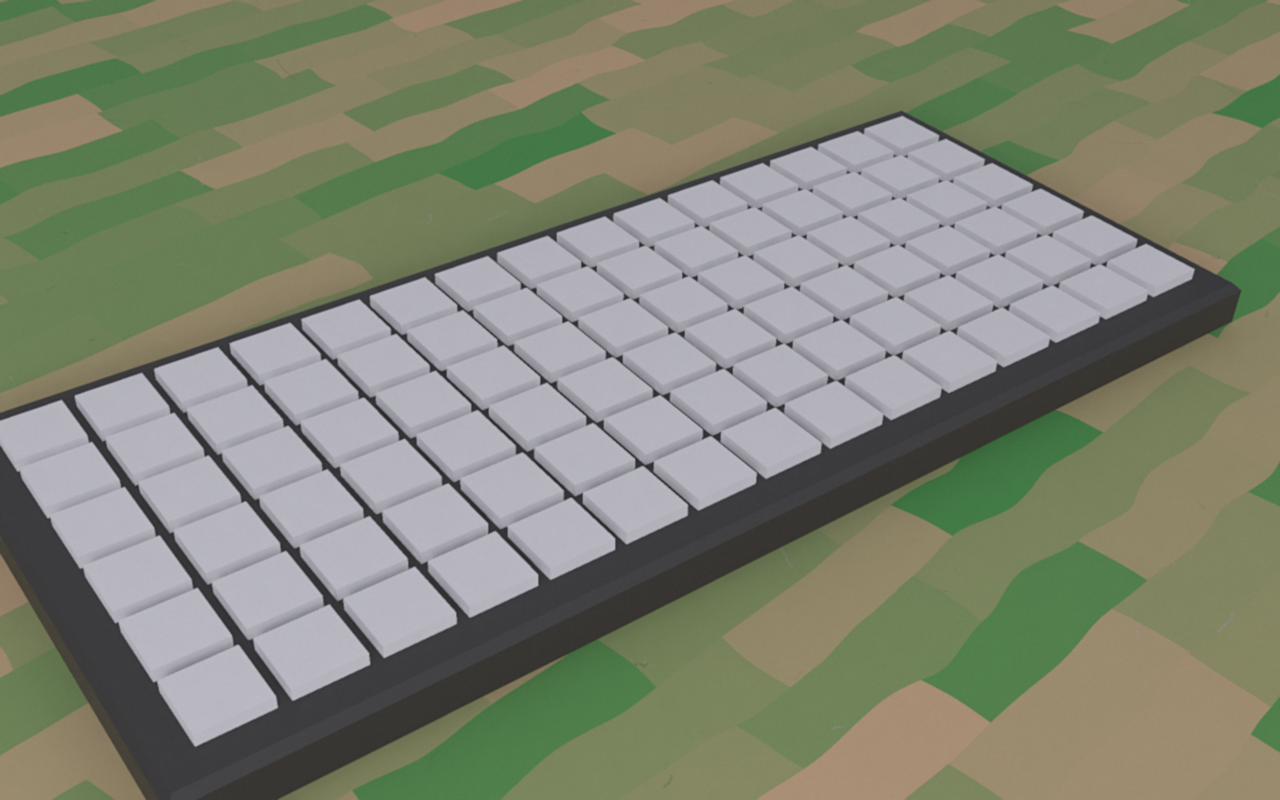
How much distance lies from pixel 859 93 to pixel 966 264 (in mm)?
141

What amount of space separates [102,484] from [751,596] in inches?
5.53

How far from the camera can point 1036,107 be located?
1.737 ft

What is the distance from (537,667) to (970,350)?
0.139 meters

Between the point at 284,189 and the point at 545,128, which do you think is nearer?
the point at 284,189

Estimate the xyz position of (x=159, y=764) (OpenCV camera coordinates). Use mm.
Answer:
(-85, 64, 271)

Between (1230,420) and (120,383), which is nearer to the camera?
(120,383)

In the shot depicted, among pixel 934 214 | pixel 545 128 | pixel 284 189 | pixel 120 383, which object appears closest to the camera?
pixel 120 383

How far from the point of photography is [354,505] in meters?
0.325

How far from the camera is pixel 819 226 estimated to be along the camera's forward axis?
1.407 feet

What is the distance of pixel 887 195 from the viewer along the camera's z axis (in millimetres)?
440

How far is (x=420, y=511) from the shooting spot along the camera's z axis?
0.324m

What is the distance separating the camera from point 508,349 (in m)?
0.378

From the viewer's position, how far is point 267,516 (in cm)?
32.6

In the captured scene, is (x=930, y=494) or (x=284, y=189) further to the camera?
(x=284, y=189)

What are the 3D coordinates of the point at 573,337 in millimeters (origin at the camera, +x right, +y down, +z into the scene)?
(-16, -15, 378)

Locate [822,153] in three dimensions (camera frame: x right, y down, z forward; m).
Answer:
(0.055, -0.074, 0.465)

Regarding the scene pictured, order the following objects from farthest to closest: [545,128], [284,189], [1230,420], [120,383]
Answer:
[545,128] > [284,189] > [1230,420] > [120,383]

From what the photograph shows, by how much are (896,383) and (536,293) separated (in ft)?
0.318

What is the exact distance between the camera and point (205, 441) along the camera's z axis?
34.6 cm

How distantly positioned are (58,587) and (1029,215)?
0.273 metres

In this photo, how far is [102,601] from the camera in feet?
0.994

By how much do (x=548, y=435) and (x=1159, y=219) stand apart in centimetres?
22.4
